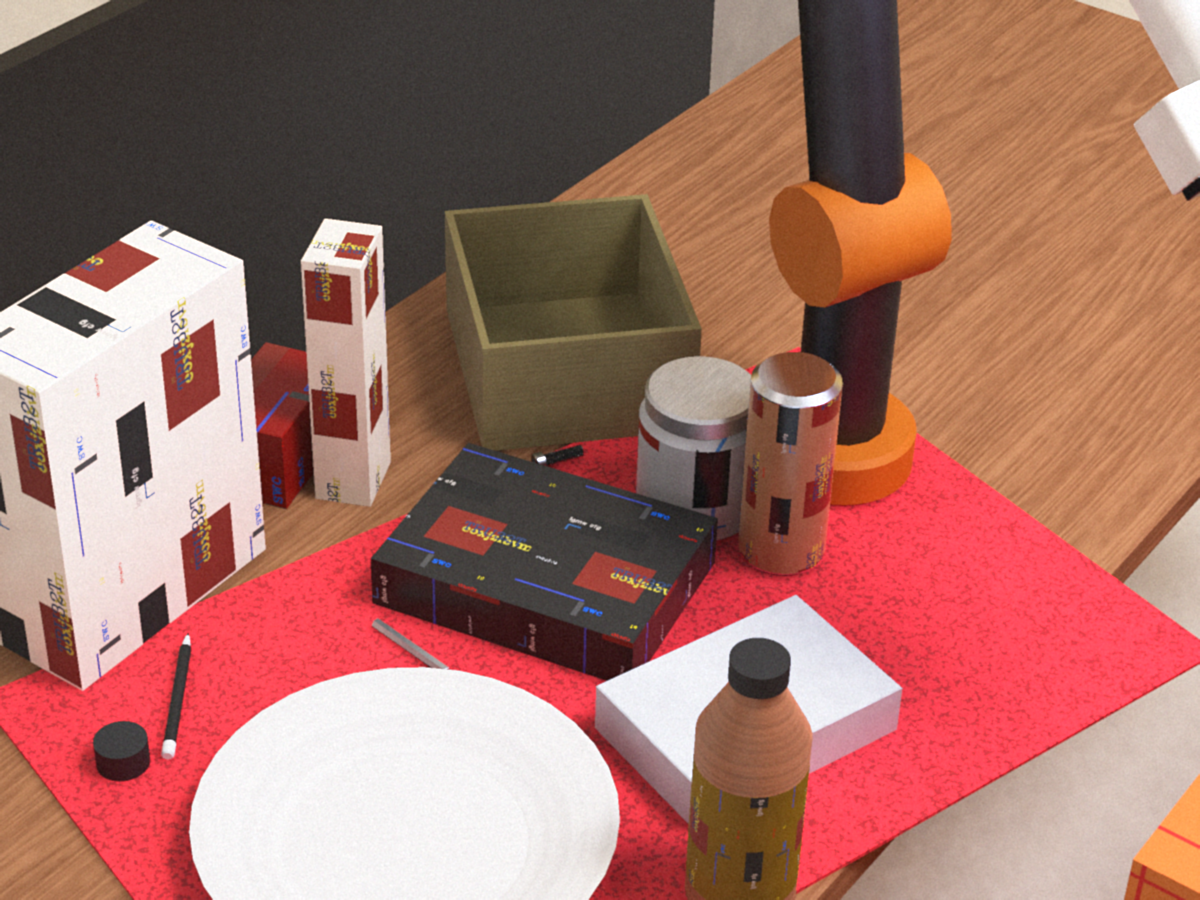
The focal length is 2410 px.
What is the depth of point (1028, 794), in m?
2.251
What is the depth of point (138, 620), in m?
1.384
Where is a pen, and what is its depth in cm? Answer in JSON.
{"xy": [176, 699], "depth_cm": 135.2}
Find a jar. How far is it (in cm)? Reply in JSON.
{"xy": [695, 438], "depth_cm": 143.1}
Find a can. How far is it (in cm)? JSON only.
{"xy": [789, 462], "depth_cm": 140.2}
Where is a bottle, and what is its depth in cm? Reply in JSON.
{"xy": [749, 782], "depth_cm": 117.1}
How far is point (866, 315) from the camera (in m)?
1.448
